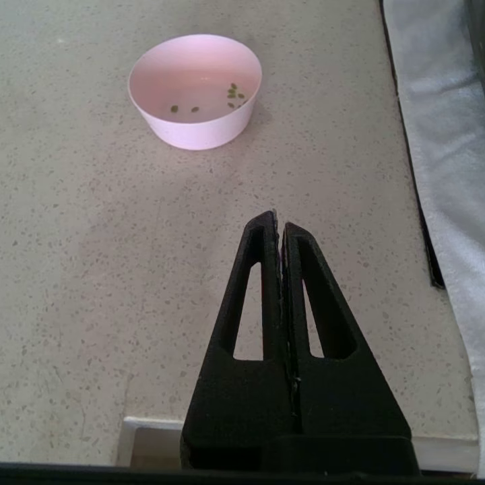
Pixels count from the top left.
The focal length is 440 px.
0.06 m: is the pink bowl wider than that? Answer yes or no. yes
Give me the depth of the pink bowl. 0.450 m
